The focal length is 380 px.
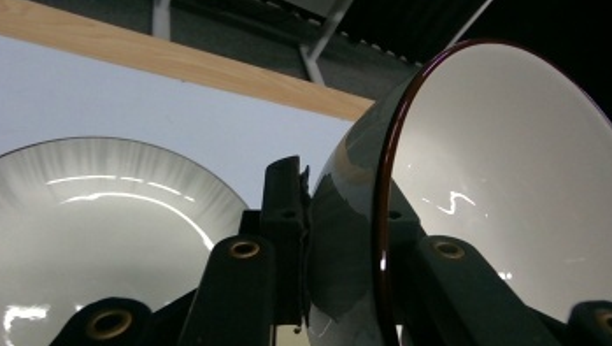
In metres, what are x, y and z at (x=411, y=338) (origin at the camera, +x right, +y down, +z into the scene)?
(0.020, 0.031, 0.071)

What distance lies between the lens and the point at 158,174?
258 millimetres

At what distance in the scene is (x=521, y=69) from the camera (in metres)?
0.15

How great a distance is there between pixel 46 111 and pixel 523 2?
149.4 centimetres

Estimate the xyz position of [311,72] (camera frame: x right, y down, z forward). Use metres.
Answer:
(0.023, -0.472, 1.811)

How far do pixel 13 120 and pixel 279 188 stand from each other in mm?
250

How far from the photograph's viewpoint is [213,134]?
340 millimetres

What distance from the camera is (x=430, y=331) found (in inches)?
2.60

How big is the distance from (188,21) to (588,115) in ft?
5.54

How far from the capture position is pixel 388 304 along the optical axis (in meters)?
0.07

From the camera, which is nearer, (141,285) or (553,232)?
(553,232)

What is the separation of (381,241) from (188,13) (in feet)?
5.93

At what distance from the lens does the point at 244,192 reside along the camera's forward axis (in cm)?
31.4

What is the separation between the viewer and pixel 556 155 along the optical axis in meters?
0.17

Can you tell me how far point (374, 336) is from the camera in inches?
2.79

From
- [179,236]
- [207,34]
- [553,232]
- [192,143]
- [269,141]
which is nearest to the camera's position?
[553,232]

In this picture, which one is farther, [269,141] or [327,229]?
[269,141]
